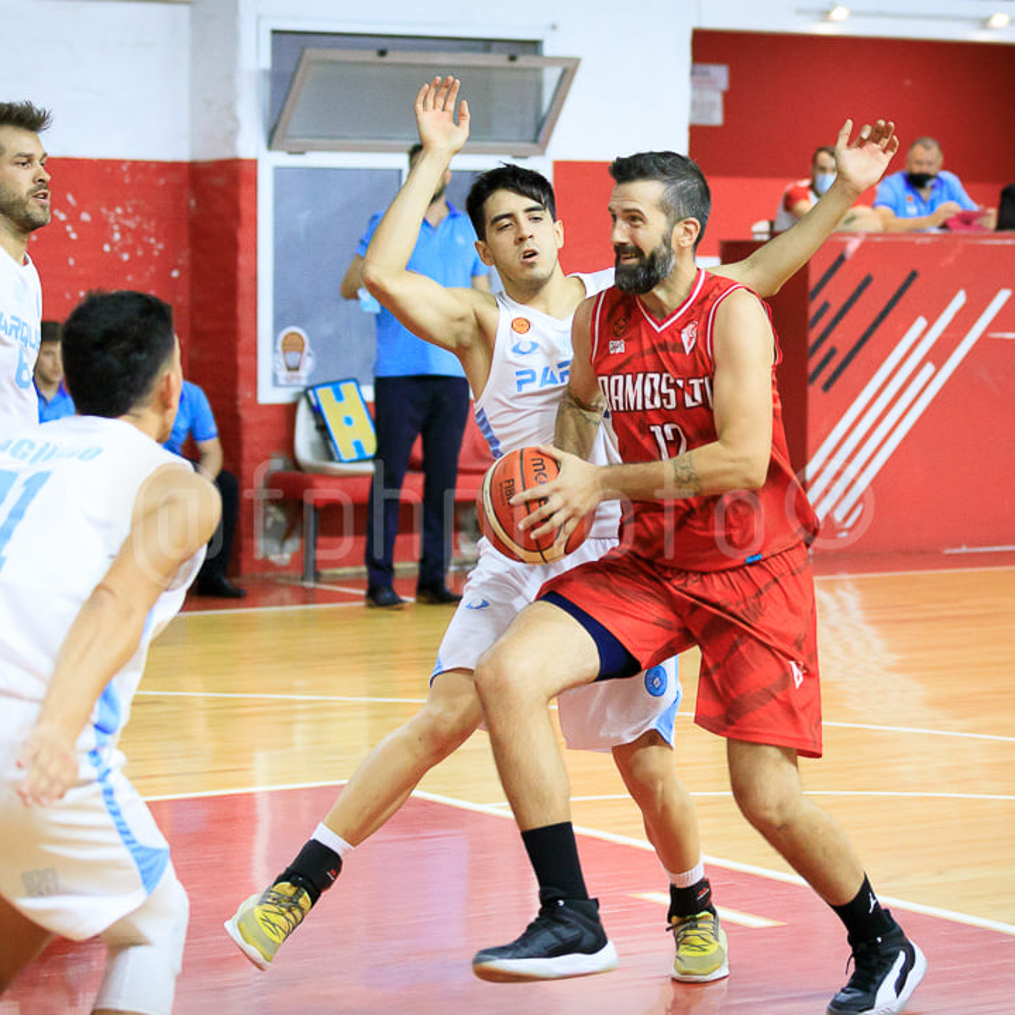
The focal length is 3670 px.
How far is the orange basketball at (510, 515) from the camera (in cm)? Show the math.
Endpoints: (535, 446), (535, 564)
True size ~ 24.4 cm
Size in pixels = 564 - 446 = 118 px
Depth = focal length * true size / size in pixels = 3670 * 24.4 / 118 = 758.9 cm
